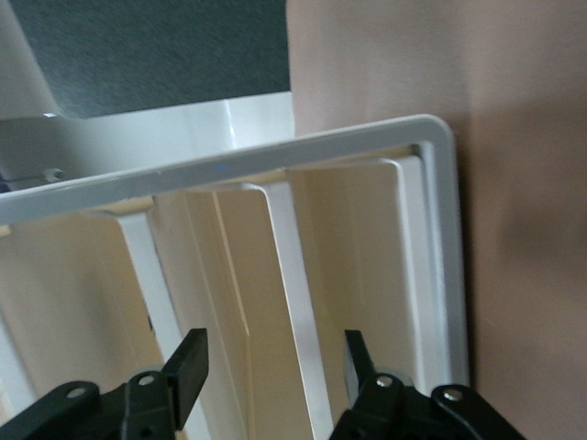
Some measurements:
Please say if the white strip at (x=135, y=228) is on the left or right of the tool.
Answer:
left
